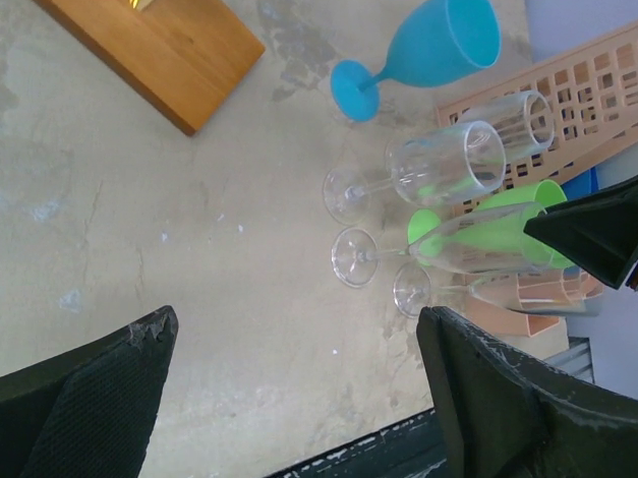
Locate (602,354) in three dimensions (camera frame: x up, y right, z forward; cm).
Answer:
(-21.1, 52.0, 77.9)

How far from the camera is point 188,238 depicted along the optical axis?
38.2 centimetres

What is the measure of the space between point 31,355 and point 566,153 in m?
0.534

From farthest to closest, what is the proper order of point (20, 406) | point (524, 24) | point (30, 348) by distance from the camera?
point (524, 24), point (30, 348), point (20, 406)

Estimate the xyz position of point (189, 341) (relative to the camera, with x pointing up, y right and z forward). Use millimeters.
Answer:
(-87, -109, 373)

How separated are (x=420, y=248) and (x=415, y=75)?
0.196 metres

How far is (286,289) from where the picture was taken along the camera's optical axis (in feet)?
1.426

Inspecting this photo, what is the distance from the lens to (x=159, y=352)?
135mm

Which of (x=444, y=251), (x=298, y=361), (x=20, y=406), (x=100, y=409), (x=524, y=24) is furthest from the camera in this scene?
(x=524, y=24)

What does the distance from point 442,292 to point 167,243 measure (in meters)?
0.360

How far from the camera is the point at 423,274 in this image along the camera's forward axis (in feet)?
1.821

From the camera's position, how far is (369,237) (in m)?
0.508

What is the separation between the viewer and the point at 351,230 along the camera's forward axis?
19.37 inches

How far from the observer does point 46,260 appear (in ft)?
1.045

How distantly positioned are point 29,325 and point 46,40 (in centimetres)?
21.3

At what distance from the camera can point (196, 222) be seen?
0.388 metres

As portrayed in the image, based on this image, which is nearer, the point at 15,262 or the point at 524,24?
the point at 15,262

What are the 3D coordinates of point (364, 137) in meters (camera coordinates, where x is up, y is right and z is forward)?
(0.121, 0.055, 0.521)

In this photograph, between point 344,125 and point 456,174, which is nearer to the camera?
point 456,174

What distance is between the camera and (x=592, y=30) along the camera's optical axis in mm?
769

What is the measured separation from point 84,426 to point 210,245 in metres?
0.304

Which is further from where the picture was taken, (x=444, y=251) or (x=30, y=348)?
(x=444, y=251)

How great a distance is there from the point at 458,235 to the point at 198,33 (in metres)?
0.318
